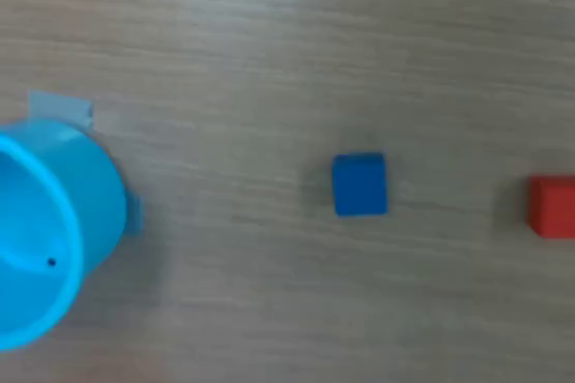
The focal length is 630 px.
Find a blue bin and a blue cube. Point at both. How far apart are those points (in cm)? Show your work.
Blue bin: at (63, 200), depth: about 25.7 cm
Blue cube: at (357, 174), depth: about 29.8 cm
Offset in the image plane: about 12.1 cm
Depth offset = 29.8 - 25.7 = 4.1 cm
Straight-line distance = sqrt(offset in the image plane^2 + depth offset^2) = sqrt(12.1^2 + 4.1^2) = 12.8 cm
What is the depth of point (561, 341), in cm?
34.0
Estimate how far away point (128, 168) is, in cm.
33.2
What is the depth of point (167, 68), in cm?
31.8
